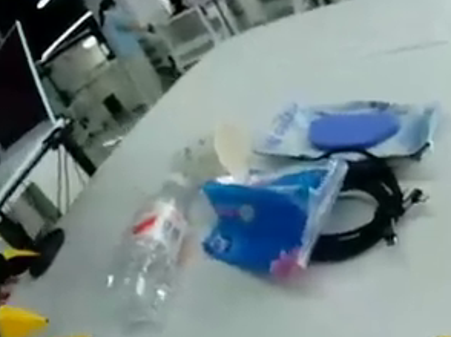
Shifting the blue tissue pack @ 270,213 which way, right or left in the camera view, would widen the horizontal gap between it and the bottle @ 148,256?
Right
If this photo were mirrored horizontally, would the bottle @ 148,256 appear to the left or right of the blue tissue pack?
Right
